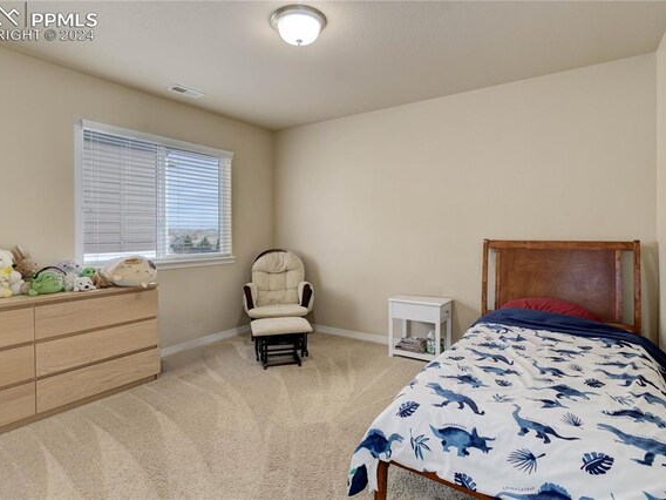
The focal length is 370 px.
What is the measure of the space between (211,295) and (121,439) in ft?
7.08

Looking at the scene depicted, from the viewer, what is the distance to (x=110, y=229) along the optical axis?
3401 mm

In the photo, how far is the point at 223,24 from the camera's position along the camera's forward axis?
245cm

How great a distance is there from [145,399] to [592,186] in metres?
4.00

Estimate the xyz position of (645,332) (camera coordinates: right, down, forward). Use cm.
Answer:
(248, 66, 300)

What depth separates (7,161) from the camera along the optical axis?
9.01ft

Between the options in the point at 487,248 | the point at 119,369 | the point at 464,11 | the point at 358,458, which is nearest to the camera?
the point at 358,458

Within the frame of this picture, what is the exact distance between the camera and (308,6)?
2263 mm

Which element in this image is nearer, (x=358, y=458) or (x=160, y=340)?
(x=358, y=458)

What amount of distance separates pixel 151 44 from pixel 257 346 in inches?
107

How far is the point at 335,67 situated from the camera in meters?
3.12

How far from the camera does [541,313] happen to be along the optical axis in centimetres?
293

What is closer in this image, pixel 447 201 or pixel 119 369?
pixel 119 369

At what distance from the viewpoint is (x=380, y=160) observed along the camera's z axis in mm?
4285

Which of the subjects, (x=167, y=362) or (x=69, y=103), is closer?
(x=69, y=103)

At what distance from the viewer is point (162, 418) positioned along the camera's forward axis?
253cm

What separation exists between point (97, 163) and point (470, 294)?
3.71 metres

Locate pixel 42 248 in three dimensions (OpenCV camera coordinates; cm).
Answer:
(-233, -1, 295)

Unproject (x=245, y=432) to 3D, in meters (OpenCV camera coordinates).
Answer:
(-0.56, 1.16, 2.36)

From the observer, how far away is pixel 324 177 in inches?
186

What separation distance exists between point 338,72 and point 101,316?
276 cm

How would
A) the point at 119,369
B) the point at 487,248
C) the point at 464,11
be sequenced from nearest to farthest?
the point at 464,11 < the point at 119,369 < the point at 487,248

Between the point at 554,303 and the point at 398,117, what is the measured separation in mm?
2427
